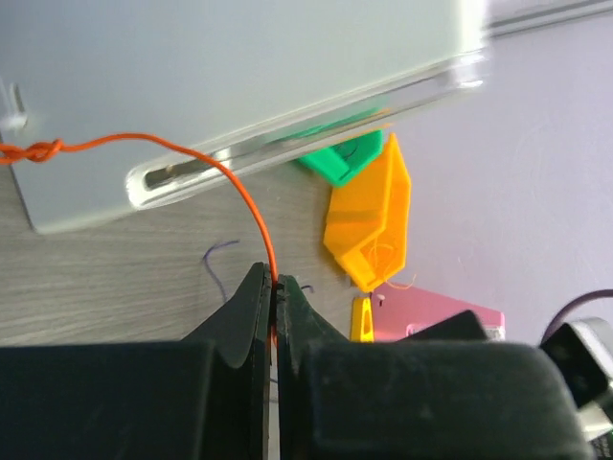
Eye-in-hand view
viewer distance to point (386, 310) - 675 millimeters
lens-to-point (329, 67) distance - 133 millimeters
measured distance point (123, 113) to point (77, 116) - 23 millimeters
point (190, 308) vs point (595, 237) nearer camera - Point (190, 308)
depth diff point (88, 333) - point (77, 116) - 55 millimeters
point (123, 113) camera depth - 157 millimeters
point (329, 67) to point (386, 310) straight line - 585 millimeters
